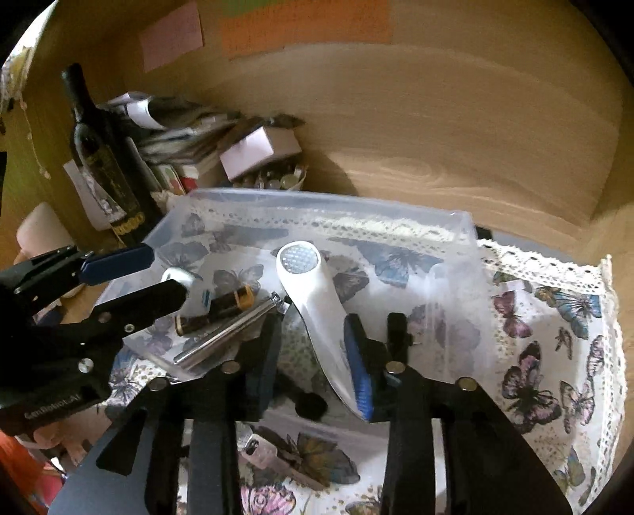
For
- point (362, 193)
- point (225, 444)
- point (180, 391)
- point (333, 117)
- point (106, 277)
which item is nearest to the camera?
point (225, 444)

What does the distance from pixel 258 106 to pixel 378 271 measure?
255 mm

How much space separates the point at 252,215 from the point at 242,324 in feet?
0.404

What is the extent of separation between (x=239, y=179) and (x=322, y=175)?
0.112 metres

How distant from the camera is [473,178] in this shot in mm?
232

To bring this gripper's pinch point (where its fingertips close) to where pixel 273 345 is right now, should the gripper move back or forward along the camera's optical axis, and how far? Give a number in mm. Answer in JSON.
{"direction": "back", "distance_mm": 37}

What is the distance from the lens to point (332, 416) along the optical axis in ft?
0.465

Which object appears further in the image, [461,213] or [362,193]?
[362,193]

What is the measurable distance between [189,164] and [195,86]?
6.00 inches

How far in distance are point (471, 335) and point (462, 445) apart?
0.518ft

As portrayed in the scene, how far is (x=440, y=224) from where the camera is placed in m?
0.171

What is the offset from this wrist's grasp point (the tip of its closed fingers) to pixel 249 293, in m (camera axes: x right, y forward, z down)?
(-0.054, 0.075, -0.010)

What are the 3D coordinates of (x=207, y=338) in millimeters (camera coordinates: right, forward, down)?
(-83, 177, 61)

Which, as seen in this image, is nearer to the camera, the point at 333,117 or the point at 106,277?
the point at 106,277

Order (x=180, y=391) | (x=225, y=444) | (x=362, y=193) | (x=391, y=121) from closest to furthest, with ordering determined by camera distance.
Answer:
(x=225, y=444) → (x=180, y=391) → (x=391, y=121) → (x=362, y=193)

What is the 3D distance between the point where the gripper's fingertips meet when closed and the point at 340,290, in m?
0.088

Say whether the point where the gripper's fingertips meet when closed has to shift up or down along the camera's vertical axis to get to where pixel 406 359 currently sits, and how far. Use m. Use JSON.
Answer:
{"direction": "down", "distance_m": 0.034}

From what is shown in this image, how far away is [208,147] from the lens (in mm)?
242

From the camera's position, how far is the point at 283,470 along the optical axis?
11.7 centimetres

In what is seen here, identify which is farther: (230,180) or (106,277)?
(230,180)

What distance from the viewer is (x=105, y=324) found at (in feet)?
0.244

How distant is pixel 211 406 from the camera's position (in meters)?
0.056

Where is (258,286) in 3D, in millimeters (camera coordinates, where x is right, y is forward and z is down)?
(-49, 224, 22)

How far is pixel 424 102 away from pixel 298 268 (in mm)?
218

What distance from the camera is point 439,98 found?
0.187 metres

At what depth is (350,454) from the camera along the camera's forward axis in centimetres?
12.1

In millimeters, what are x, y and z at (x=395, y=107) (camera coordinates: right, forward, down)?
(92, 216, -169)
